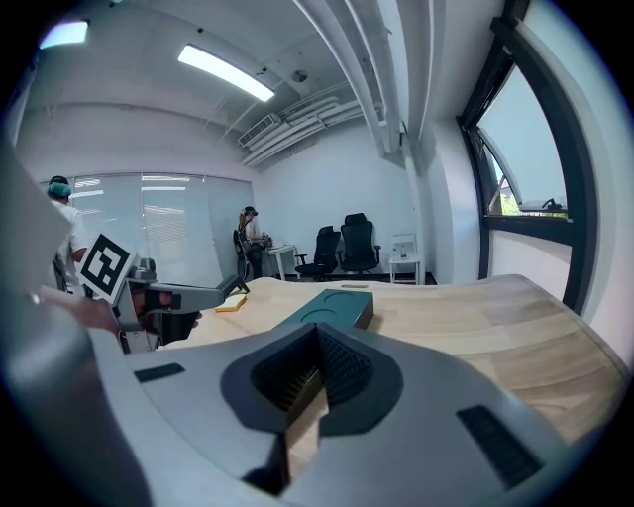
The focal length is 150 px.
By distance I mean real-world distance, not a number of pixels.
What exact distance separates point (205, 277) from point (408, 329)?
2.94 m

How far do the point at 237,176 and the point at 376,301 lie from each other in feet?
11.53

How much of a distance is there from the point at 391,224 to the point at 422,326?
2.23 meters

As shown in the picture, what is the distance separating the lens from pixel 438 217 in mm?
1417

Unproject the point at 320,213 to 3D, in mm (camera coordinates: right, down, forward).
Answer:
(65, -685, 2728)

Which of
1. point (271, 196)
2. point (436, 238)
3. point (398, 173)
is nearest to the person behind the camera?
point (436, 238)

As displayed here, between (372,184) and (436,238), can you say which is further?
(372,184)

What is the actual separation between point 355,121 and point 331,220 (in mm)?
1859

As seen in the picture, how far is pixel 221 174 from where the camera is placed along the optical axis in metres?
2.52

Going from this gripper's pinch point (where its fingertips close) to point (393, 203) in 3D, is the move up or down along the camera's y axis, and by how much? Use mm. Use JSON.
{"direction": "up", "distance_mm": 788}

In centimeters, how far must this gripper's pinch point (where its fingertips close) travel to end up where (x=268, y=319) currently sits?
42.4

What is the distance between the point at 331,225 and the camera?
2681mm

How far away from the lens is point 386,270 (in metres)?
2.39

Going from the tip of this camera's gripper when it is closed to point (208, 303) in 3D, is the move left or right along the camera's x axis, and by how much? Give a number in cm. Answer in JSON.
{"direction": "left", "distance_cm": 12.9}

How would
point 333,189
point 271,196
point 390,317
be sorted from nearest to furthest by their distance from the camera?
point 390,317 < point 333,189 < point 271,196

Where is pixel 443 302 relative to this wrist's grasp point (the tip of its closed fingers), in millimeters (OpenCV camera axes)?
(373, 99, 239)

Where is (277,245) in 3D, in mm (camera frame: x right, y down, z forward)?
(-885, -117, 3323)

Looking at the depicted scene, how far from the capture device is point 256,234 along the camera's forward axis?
8.682 ft

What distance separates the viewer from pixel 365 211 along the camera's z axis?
2373 mm

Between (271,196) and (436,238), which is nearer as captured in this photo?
(436,238)

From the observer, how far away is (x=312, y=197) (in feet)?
8.99

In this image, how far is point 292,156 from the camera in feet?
9.15

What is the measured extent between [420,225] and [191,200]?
351.7 cm

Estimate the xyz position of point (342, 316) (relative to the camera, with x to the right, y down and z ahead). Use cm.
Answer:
(5.4, 14.1, 30.1)

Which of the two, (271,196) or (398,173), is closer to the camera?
(398,173)

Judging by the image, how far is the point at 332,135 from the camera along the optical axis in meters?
2.35

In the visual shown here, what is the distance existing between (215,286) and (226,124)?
312.2 centimetres
